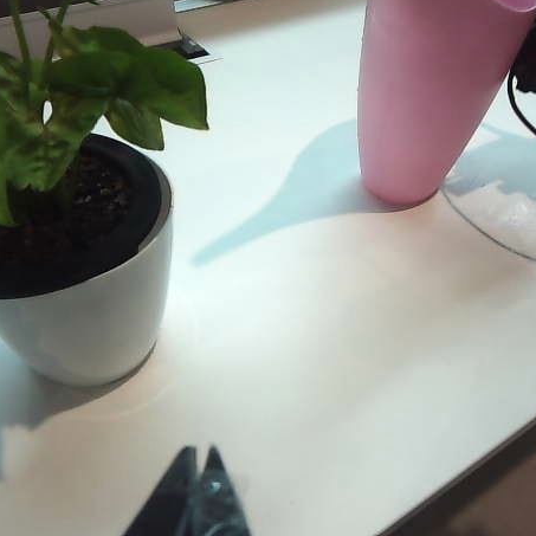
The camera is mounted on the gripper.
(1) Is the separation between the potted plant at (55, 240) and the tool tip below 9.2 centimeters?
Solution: No
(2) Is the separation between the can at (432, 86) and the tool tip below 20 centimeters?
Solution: No
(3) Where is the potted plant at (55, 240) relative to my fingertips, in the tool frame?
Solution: Left: 9.6 centimeters, down: 5.2 centimeters, forward: 18.4 centimeters
